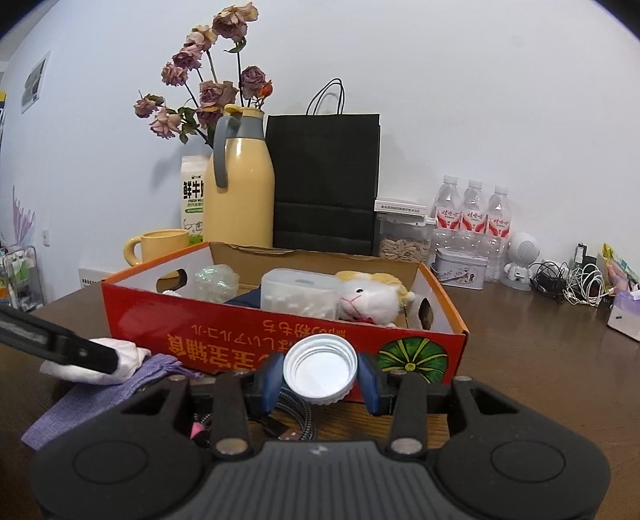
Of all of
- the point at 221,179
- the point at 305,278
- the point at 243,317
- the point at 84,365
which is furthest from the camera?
the point at 221,179

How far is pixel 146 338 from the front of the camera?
9.49 inches

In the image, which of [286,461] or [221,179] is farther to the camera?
[221,179]

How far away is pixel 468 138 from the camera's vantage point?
57.7 cm

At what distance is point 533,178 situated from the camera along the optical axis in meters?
0.558

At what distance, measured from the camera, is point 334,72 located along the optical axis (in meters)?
0.598

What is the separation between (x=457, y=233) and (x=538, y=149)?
1.097 ft

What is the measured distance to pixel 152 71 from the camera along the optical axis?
0.685 m

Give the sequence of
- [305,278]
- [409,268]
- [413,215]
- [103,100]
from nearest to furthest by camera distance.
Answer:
[305,278] → [409,268] → [413,215] → [103,100]

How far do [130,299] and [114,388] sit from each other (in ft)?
0.279

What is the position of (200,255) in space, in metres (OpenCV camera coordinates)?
(-0.180, -0.050, 0.417)

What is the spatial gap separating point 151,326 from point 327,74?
2.291ft

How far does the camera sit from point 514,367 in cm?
27.5

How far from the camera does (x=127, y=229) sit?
882 millimetres

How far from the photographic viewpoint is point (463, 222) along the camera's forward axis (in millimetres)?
596

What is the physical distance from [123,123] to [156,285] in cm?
89.4

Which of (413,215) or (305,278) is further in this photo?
(413,215)

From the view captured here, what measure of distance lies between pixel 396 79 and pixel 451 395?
29.13 inches

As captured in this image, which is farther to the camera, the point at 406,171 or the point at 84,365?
the point at 406,171

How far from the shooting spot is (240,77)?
474 mm

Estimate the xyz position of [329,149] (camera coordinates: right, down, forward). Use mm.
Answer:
(18, -286, 565)

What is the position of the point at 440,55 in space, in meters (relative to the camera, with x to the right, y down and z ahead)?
(0.294, -0.575, 0.519)

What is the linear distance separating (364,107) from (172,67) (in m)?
0.473
